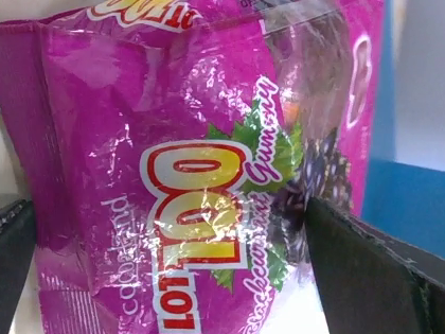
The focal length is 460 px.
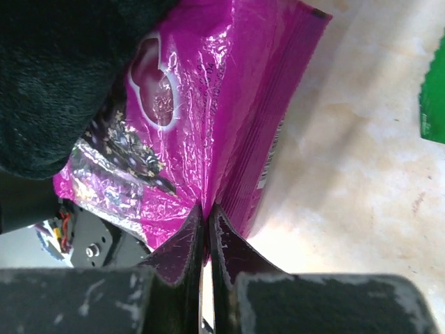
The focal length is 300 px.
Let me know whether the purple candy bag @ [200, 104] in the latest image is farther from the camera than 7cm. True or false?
true
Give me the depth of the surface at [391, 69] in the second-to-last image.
About 46.7cm.
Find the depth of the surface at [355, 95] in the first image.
Somewhere near 17.2cm.
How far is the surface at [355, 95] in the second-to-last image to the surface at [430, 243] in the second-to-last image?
About 35.5cm, straight-line.
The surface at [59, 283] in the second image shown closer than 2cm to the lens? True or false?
false
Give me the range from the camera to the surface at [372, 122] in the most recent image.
The depth is 13.3cm.
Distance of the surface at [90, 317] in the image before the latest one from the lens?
Its depth is about 14.0cm.
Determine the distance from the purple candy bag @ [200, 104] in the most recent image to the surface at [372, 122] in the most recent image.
It comes to 7.7cm.
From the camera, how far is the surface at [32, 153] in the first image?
Approximately 12.6cm.
